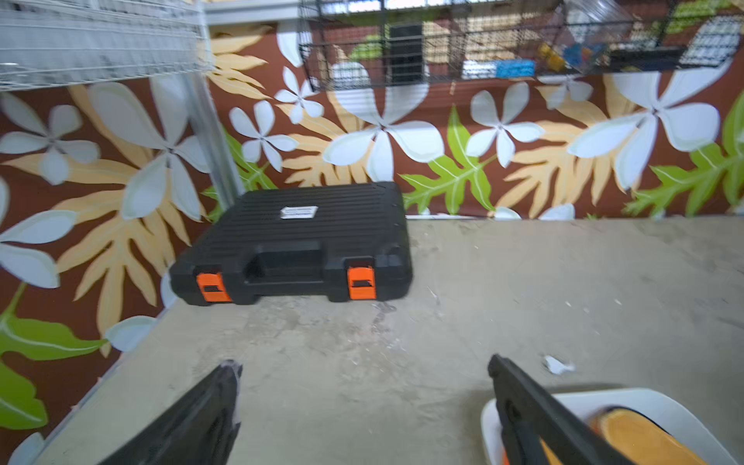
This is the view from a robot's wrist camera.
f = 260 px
Tell me how far the end effector's fingertips are from the storage box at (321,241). (in m) Number only. 0.317
